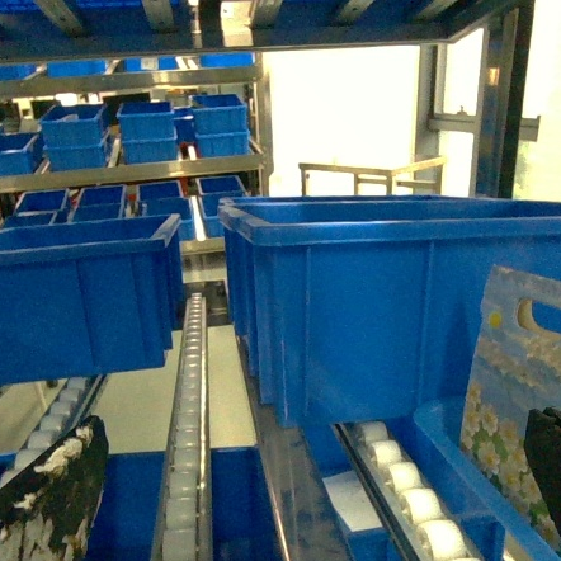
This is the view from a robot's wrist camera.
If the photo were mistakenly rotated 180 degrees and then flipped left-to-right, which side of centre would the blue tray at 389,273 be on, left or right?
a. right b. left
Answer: a. right
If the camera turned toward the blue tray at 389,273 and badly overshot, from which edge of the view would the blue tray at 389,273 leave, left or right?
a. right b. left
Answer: b. left
